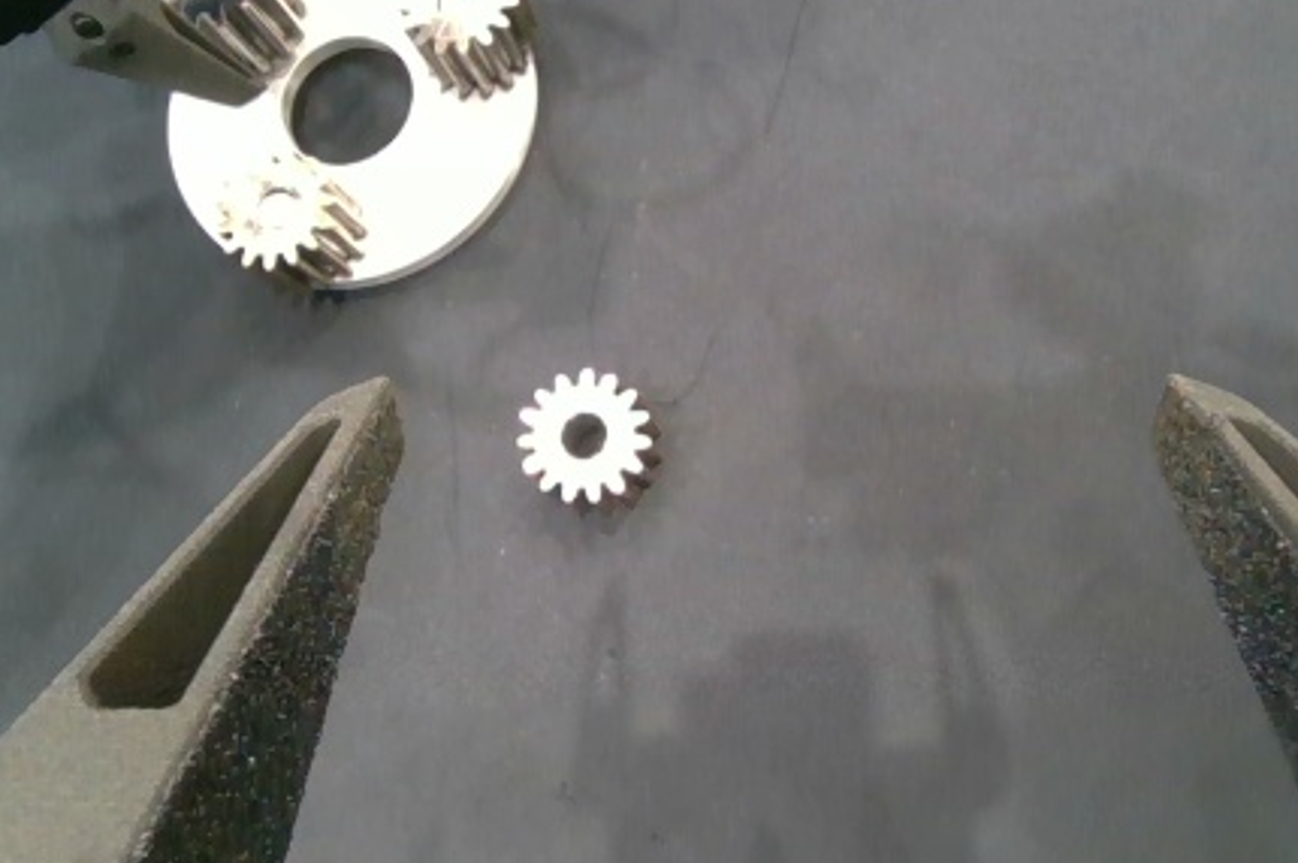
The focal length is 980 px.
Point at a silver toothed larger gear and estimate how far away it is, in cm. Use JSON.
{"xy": [590, 436], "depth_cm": 31.4}
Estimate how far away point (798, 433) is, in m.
0.320
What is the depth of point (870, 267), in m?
0.327
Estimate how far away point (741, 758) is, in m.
0.305
